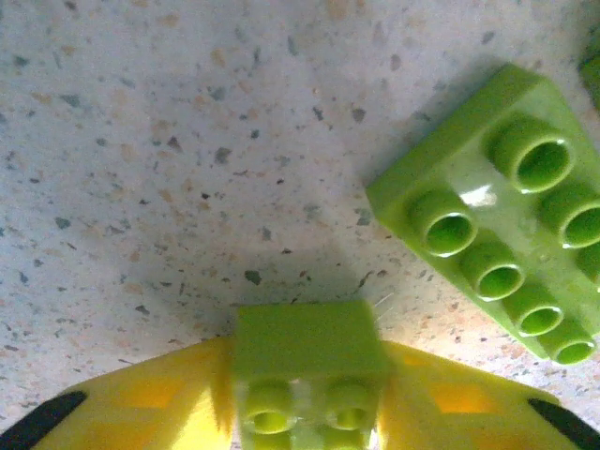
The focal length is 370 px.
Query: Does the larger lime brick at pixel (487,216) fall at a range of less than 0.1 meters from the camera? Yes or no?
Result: yes
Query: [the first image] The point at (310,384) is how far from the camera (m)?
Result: roughly 0.071 meters
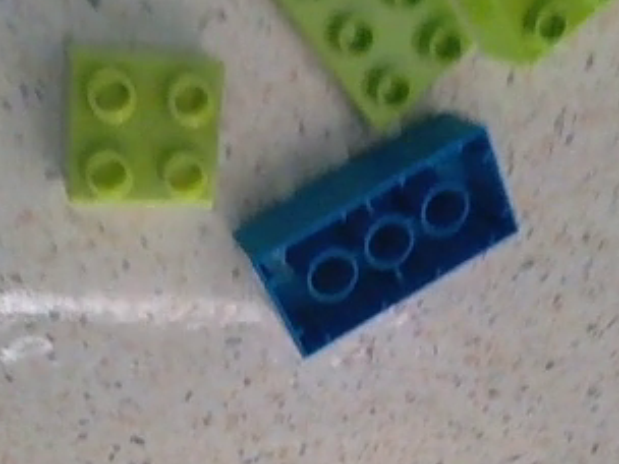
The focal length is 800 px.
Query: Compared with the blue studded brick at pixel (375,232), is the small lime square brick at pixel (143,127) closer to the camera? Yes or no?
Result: yes
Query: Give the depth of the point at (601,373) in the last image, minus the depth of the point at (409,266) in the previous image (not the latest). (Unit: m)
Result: 0.185 meters
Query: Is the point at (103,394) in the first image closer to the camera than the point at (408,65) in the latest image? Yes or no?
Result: yes
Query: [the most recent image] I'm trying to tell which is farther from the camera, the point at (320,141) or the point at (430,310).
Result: the point at (430,310)
